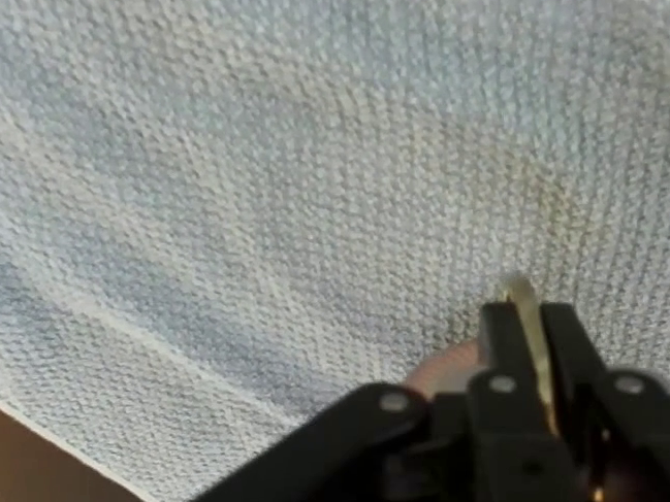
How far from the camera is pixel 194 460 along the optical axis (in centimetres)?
31.3

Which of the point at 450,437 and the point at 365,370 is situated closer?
the point at 450,437

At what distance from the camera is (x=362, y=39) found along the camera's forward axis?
188mm

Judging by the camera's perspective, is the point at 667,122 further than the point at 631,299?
No

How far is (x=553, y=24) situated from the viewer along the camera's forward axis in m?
0.178

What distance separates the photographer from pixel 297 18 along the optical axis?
18.8 centimetres

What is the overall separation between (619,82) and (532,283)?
6.7 cm

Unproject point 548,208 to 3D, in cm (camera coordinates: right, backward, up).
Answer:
(6.0, -20.8, 1.2)

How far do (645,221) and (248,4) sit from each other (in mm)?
120

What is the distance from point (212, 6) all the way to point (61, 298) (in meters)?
0.123

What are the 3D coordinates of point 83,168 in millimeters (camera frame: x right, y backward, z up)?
(-73, -229, 24)

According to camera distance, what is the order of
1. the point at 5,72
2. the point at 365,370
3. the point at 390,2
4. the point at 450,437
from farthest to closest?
1. the point at 365,370
2. the point at 5,72
3. the point at 390,2
4. the point at 450,437

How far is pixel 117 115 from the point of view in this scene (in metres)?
0.216

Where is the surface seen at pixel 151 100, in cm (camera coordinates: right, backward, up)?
(-4.9, -21.1, 4.0)

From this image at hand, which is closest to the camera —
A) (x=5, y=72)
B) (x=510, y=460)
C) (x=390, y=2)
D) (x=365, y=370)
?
(x=510, y=460)

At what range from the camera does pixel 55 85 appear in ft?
0.699

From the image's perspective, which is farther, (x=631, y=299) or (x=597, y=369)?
(x=631, y=299)

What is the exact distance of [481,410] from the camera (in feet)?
0.385

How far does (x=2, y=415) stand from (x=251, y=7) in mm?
223

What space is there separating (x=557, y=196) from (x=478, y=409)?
0.103 meters

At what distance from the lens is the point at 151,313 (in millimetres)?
257

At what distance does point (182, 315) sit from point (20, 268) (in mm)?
55

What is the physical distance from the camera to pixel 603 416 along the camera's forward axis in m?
0.121
